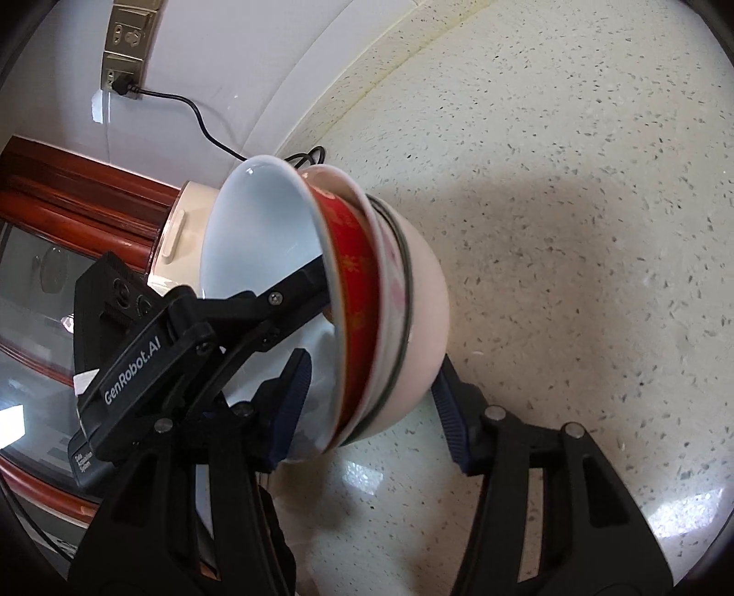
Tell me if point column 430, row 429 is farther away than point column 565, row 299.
Yes.

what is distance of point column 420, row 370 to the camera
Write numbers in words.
Nine centimetres.

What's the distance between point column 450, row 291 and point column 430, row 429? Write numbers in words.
Six centimetres.

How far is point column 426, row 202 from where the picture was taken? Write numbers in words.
Fifteen centimetres.

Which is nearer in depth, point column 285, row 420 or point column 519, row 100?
Point column 285, row 420.

